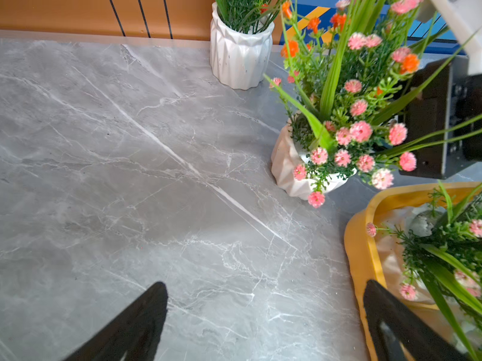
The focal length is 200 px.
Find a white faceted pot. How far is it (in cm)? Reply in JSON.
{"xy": [240, 51], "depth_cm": 26.6}
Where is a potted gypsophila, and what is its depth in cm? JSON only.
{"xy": [242, 23], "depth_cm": 24.4}
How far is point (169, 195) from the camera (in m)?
0.24
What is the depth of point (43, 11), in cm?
28.7
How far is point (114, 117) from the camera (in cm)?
26.0
